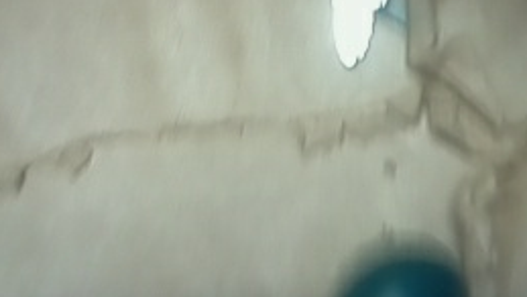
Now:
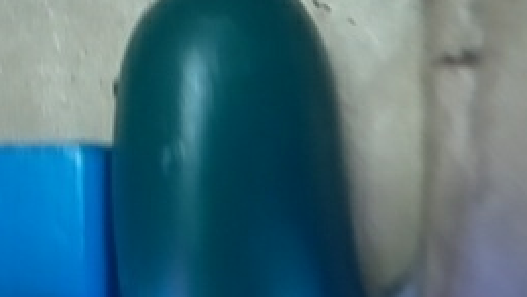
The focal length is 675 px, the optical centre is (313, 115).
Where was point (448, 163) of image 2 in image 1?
out of view
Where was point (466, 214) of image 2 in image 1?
out of view
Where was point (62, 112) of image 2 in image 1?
out of view
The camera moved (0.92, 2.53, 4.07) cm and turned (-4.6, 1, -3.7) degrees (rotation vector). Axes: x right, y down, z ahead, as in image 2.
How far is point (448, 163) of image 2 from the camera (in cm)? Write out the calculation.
Same point in image 1: out of view, so can't triangulate
Depth by eye ≈ 8.1 cm
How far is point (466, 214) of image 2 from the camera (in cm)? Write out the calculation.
Same point in image 1: out of view, so can't triangulate
Depth by eye ≈ 8.1 cm
